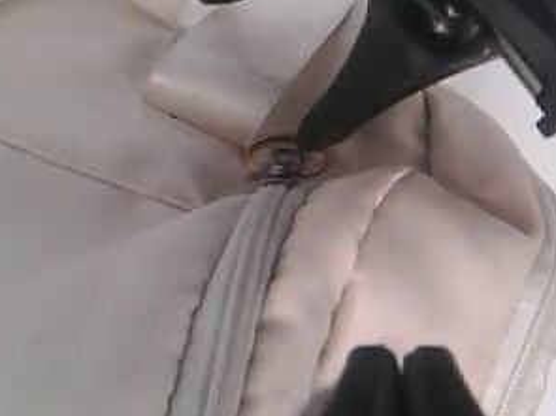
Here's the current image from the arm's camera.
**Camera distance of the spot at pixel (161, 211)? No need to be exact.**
11 in

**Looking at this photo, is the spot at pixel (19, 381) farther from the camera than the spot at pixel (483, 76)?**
no

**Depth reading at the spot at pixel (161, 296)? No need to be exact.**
8 in

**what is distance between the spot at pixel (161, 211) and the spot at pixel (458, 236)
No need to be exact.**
4 in

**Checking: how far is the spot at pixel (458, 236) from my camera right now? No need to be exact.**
9 in

